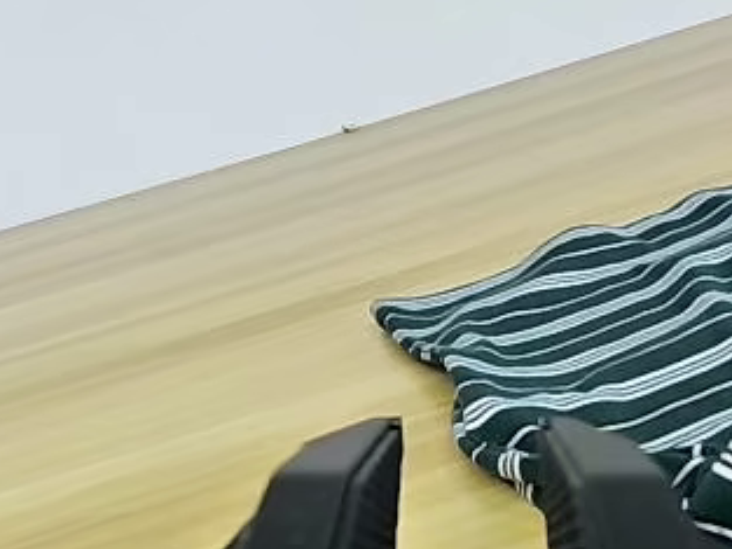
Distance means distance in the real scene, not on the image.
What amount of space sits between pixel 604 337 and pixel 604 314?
0.02 meters

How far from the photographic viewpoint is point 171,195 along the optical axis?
66.2cm

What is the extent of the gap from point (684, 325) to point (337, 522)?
249 millimetres

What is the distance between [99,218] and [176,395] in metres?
0.34

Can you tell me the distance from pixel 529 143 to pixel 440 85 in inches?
12.09

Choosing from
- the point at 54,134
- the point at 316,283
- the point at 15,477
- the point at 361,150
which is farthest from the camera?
the point at 54,134

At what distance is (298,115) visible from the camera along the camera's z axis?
0.85 m

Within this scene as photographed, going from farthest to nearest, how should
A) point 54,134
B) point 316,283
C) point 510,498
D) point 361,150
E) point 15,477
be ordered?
point 54,134
point 361,150
point 316,283
point 15,477
point 510,498

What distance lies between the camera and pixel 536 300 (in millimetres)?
331

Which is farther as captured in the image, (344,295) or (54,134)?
(54,134)

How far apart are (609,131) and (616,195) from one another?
0.13m

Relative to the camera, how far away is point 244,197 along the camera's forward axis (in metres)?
0.60

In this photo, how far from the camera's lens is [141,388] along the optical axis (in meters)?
0.37

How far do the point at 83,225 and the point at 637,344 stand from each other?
0.51 metres

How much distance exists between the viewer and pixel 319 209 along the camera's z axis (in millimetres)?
554

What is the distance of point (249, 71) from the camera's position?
2.701ft

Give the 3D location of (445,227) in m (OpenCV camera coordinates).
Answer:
(0.051, -0.029, 0.451)

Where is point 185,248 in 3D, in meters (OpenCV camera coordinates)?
(-0.132, -0.017, 0.551)

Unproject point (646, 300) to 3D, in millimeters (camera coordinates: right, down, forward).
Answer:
(125, 11, 304)

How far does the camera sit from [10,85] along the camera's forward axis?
0.82 metres

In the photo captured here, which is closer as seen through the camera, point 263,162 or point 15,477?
point 15,477

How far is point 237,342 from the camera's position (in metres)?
0.38

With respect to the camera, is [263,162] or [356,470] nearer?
[356,470]
